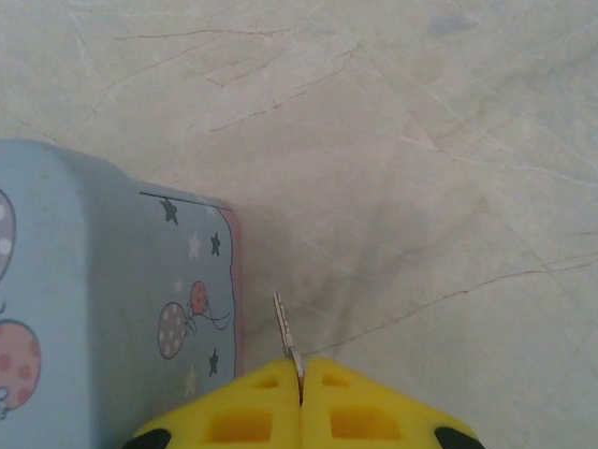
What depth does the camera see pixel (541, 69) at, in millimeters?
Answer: 119
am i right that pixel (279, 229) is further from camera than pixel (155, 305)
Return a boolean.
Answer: true
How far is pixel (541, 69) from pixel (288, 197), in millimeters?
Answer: 81
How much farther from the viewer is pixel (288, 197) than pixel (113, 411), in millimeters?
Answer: 73
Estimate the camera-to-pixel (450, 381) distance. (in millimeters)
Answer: 122
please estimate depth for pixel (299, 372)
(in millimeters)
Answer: 83
